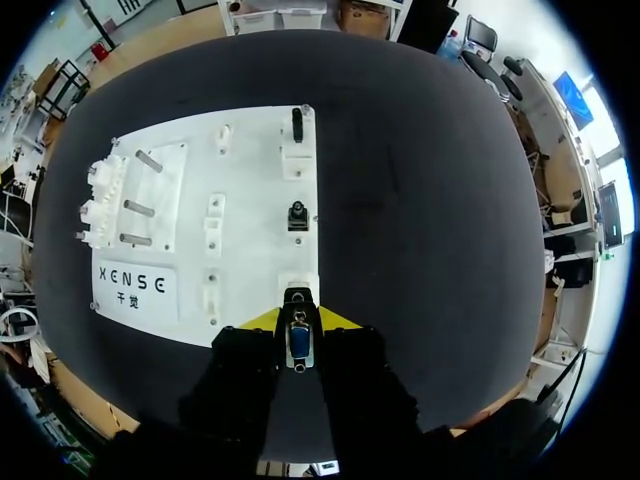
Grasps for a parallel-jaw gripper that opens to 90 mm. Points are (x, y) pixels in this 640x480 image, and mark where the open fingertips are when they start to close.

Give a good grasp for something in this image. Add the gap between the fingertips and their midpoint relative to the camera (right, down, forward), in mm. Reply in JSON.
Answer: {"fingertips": [[212, 137], [239, 143]], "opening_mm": 35, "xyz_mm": [-85, -97, 192]}

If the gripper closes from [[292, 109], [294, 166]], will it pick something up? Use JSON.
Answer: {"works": true}

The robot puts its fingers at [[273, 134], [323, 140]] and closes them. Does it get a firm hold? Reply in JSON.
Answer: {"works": true}

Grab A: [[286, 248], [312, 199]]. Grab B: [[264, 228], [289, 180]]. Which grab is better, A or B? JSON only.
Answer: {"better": "A", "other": "misses"}

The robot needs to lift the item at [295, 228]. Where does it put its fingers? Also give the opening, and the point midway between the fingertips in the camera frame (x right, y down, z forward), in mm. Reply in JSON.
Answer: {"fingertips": [[275, 220], [320, 221]], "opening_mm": 38, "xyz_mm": [-9, -11, 180]}

